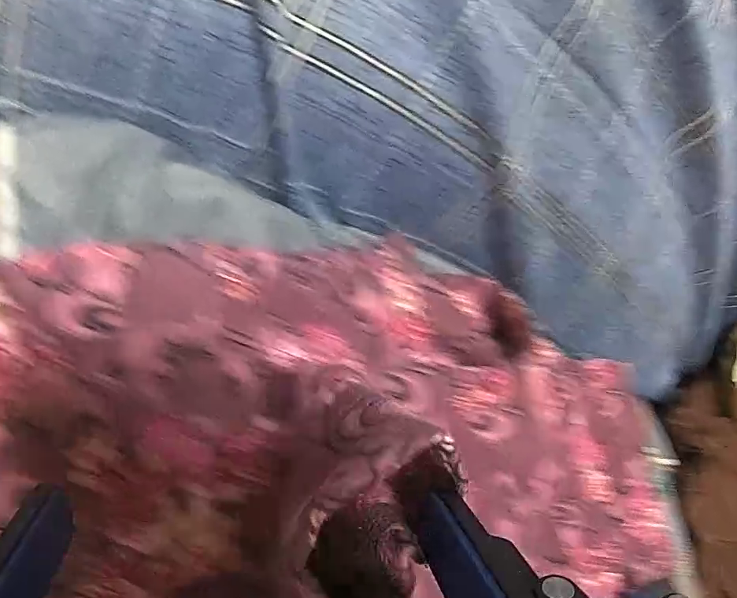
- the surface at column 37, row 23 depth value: 160 mm
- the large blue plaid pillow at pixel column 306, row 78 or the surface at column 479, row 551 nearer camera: the surface at column 479, row 551
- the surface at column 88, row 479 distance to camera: 119 mm
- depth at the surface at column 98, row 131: 191 mm
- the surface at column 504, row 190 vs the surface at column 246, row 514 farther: the surface at column 504, row 190
